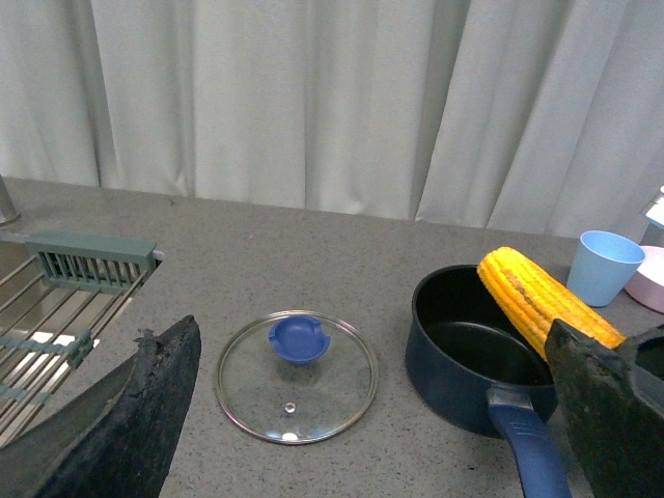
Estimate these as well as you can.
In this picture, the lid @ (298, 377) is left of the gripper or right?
Left

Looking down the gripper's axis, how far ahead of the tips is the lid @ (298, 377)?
231 mm

